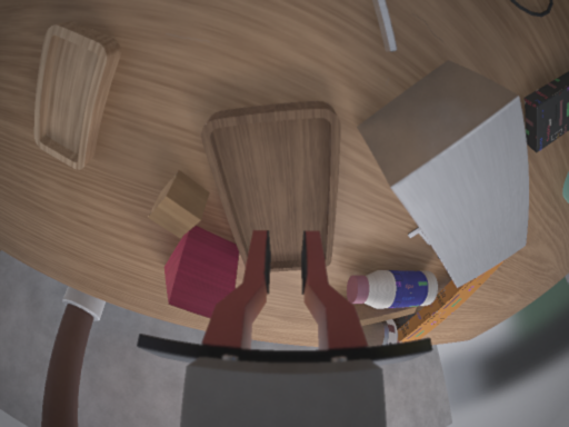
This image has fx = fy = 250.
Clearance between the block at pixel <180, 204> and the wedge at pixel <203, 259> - 0.014 m
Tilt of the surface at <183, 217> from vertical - 89 deg
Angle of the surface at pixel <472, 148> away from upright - 90 deg
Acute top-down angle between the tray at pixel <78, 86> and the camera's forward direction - 38 deg
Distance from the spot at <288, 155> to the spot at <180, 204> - 0.076 m
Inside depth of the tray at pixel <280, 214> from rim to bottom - 0.008 m
